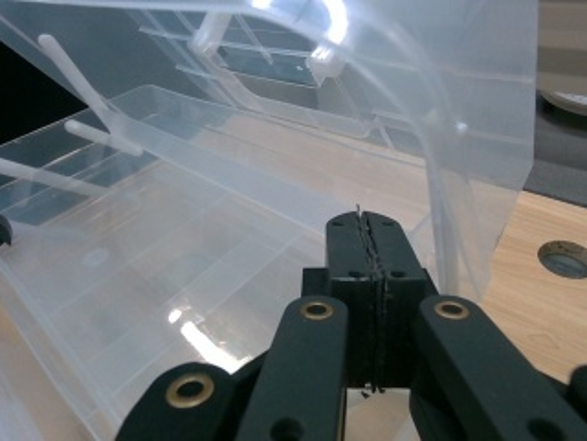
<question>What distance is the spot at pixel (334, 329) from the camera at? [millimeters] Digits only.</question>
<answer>67</answer>
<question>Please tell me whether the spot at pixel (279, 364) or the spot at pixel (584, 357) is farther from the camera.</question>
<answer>spot at pixel (584, 357)</answer>
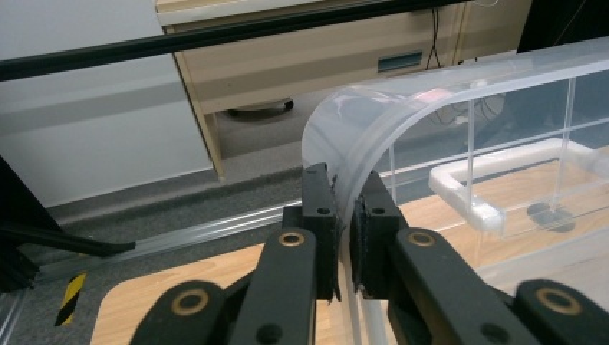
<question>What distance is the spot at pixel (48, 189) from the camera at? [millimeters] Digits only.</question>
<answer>1260</answer>
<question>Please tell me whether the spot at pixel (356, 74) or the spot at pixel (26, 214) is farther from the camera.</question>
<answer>spot at pixel (356, 74)</answer>
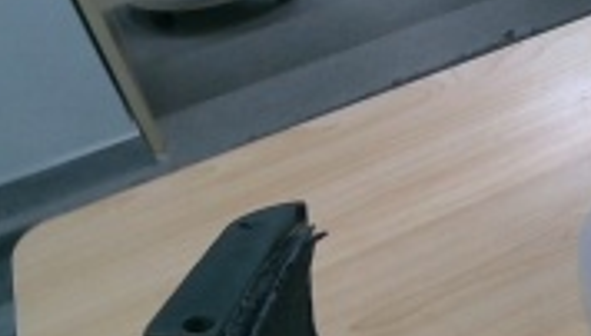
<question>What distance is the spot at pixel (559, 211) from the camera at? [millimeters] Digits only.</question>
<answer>389</answer>
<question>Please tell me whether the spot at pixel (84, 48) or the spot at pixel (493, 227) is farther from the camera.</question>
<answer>spot at pixel (84, 48)</answer>
